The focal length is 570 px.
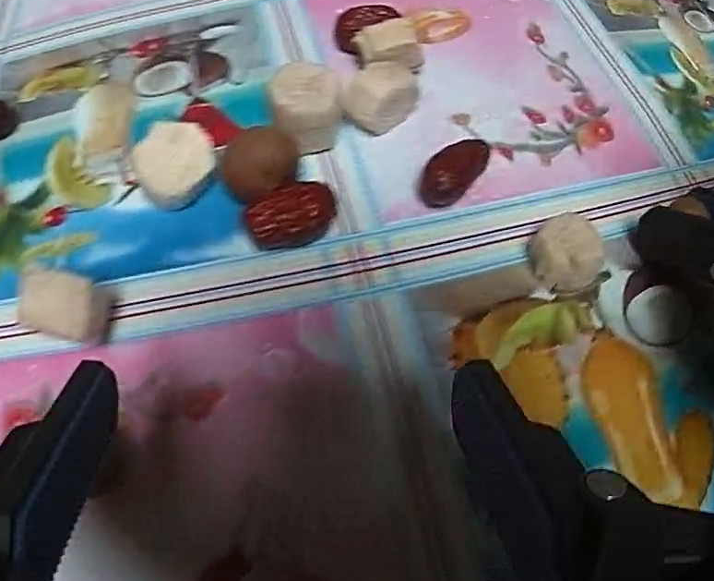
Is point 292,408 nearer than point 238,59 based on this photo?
Yes

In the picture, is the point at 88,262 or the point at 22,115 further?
the point at 22,115

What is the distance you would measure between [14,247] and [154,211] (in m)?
0.053

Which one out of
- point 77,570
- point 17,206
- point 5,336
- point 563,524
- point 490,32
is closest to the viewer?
point 563,524

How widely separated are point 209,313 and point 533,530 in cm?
11.7

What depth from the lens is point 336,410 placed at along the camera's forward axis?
6.11 inches

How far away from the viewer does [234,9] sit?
9.00 inches

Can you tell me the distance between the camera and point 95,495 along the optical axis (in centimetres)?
13.8

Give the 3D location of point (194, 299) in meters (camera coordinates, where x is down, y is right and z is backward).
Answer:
(0.003, -0.049, -0.167)

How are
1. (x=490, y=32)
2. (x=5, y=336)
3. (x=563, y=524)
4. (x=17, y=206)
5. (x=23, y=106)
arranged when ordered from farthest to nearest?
1. (x=490, y=32)
2. (x=23, y=106)
3. (x=17, y=206)
4. (x=5, y=336)
5. (x=563, y=524)

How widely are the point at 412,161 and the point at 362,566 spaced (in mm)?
132

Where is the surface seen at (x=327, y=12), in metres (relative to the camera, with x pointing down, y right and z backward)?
(-0.122, -0.011, -0.229)

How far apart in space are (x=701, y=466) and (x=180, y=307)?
172mm

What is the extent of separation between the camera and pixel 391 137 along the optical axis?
0.656 feet

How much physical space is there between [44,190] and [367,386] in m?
0.134

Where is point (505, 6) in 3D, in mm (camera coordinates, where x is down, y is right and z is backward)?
(-132, 75, -241)

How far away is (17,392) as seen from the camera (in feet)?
0.488

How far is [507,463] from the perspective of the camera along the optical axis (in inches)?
3.54

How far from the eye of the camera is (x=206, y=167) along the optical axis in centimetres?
17.3

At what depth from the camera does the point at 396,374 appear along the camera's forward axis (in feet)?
0.528

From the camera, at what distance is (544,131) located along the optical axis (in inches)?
8.12

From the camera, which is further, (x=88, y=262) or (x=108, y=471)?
(x=88, y=262)

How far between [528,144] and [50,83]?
19.8 cm
